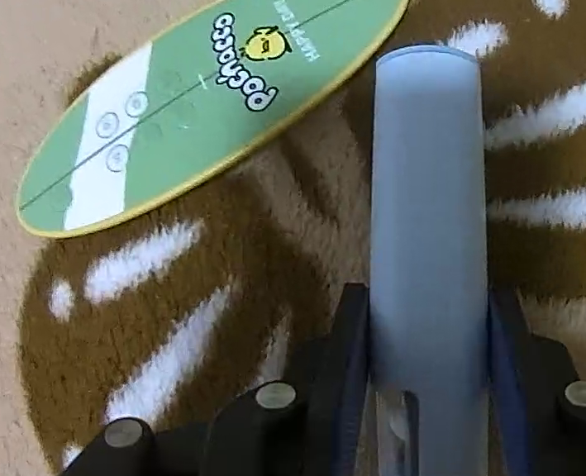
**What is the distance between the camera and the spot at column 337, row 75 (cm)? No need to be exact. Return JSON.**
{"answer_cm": 14}

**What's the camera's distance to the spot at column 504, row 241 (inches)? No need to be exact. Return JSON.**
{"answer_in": 5}

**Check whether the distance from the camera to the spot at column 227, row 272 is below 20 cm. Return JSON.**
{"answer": true}

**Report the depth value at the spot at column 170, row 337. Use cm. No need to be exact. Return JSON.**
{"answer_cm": 14}

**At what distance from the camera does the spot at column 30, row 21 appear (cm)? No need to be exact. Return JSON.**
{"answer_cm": 20}

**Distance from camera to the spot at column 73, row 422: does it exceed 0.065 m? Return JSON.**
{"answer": true}

